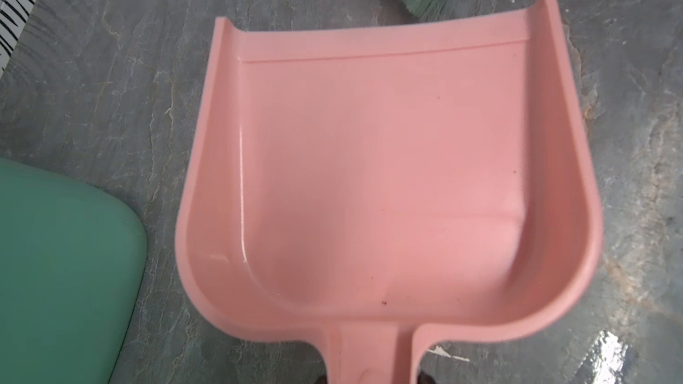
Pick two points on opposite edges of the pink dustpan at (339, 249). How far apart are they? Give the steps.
Actual span ≈ 13.2 cm
Edge pixels: (177, 264), (602, 225)
Span in the image = √((602 - 177)² + (264 - 225)²) = 427 px
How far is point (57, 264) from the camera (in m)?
0.190
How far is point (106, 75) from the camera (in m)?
0.304
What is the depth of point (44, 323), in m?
0.186
